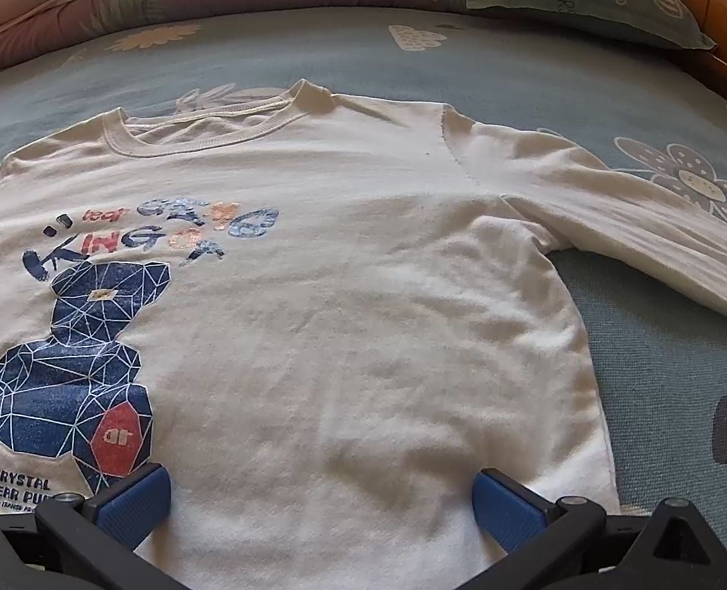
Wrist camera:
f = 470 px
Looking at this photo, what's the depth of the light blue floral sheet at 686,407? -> Approx. 0.163 metres
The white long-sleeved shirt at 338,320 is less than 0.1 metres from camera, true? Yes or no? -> No
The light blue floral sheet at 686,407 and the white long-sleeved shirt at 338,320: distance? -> Approx. 0.154 metres
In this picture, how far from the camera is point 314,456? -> Approx. 0.147 metres
